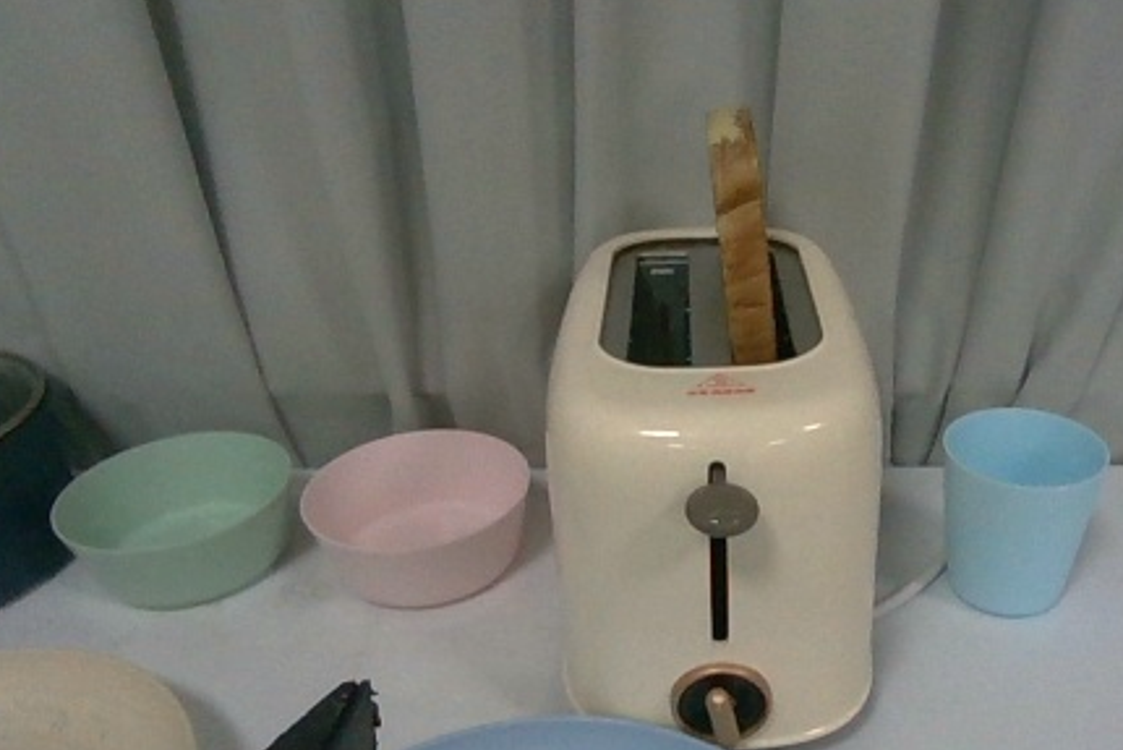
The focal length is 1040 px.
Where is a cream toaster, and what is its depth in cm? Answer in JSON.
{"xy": [716, 482], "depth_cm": 35.3}
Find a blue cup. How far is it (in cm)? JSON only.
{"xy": [1014, 495], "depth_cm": 46.8}
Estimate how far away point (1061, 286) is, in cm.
54.9
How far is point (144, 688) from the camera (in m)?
0.441
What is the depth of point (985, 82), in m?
0.500
